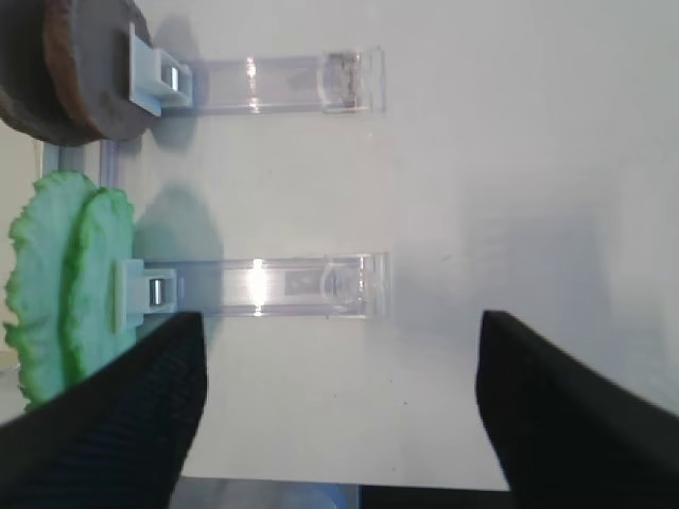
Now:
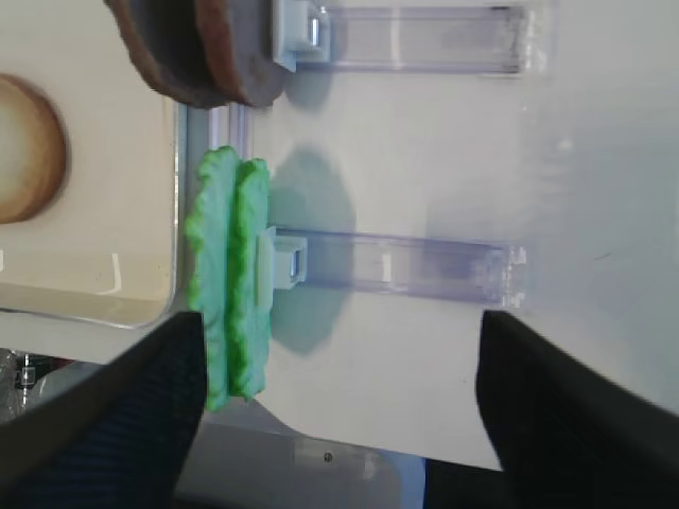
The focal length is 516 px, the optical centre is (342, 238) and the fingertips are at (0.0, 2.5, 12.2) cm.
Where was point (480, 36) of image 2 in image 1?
[321, 79]
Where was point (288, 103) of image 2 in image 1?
[156, 145]
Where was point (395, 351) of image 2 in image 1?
[266, 373]
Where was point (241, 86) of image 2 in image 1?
[88, 115]
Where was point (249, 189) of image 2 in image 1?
[98, 210]
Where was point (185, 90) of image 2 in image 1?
[40, 125]
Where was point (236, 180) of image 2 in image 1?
[84, 201]
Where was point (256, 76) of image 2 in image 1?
[108, 110]
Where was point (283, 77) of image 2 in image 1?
[146, 119]
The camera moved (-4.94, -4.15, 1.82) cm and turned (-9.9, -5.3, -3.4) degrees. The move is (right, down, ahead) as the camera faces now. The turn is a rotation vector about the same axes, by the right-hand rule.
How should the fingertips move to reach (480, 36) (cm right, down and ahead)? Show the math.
In image 1: (321, 79)
Lens distortion: small
Corrected for the turn = (321, 79) rotated by (9.9, 5.3, 3.4) degrees = (382, -25)
Disparity in x = 382 - 480 = -98 px
Pixels from centre = 382 - 342 = 40 px
Depth = (focal length × move right - pixels from centre × move ahead) / disparity = (516 × (-4.94) - 40 × 1.82) / (-98) = (-2549.04 - 72.8) / (-98) = -2621.84 / (-98) = 26.8 cm
Right of the camera ≈ 7.0 cm
Down from the camera ≈ -10.3 cm
Offset = (right, down, depth) - fingertips = (7.0, -10.3, 26.8) - (0.0, 2.5, 12.2) = (7.0, -12.8, 14.6) cm
Would closing now pinch that exact spot? no
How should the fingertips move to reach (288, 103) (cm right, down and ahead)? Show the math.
In image 1: (156, 145)
Lens distortion: small
Corrected for the turn = (156, 145) rotated by (9.9, 5.3, 3.4) degrees = (209, 43)
Disparity in x = 209 - 288 = -79 px
Pixels from centre = 209 - 342 = -133 px
Depth = (focal length × move right - pixels from centre × move ahead) / disparity = (516 × (-4.94) - (-133) × 1.82) / (-79) = (-2549.04 - (-242.06)) / (-79) = -2306.98 / (-79) = 29.2 cm
Right of the camera = (x - centre x) × depth / focal length = (288 - 342) × 29.2 / 516 = -3.1 cm
Down from the camera = (y - centre y) × depth / focal length = (103 - 238) × 29.2 / 516 = -7.6 cm
Offset = (right, down, depth) - fingertips = (-3.1, -7.6, 29.2) - (0.0, 2.5, 12.2) = (-3.1, -10.1, 17.0) cm
Would closing now pinch that exact spot? no
